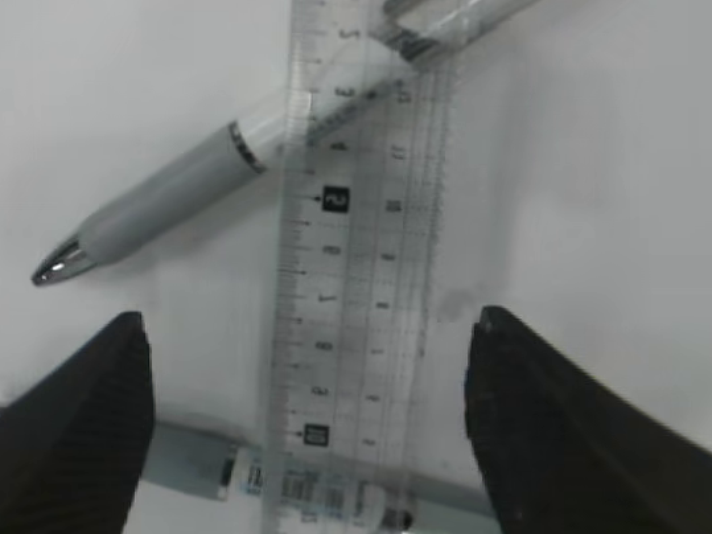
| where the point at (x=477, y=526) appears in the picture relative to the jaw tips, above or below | Below. |
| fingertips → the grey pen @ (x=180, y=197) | 35 millimetres. |
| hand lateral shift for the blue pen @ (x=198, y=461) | 23 millimetres left. |
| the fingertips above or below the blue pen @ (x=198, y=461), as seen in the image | Above. |
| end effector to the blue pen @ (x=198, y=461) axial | 5 millimetres. |
